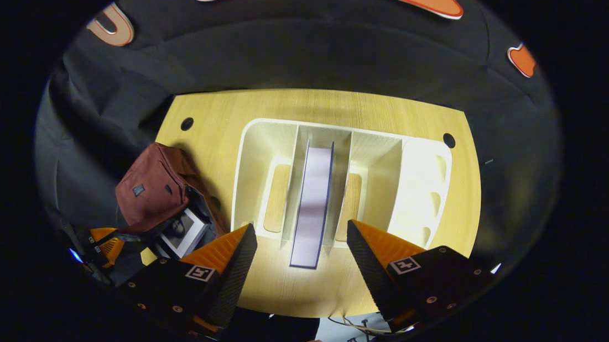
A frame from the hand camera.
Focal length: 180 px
Question: Give your best guess for how wide the book is.
Answer: 2.9 cm.

Question: How far away from the viewer does the book sit?
Answer: 17.5 cm.

